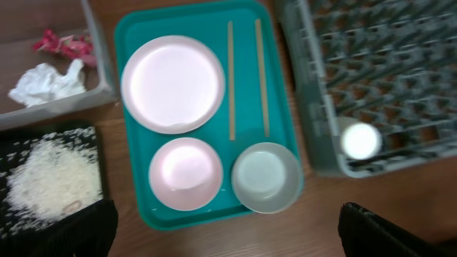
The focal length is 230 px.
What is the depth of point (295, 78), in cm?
46.8
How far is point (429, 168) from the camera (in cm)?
47.1
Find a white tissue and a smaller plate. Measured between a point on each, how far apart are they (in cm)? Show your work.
White tissue: pixel (43, 86), depth ≈ 38.5 cm
Smaller plate: pixel (186, 164), depth ≈ 42.0 cm
Difference across the image ≈ 27.0 cm
Depth difference = 42.0 − 38.5 = 3.5 cm
Total distance = √(difference across the image² + depth difference²) = √(27.0² + 3.5²) = 27.2 cm
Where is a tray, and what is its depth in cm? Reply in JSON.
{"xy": [197, 21], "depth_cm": 46.4}
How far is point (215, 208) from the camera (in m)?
0.429
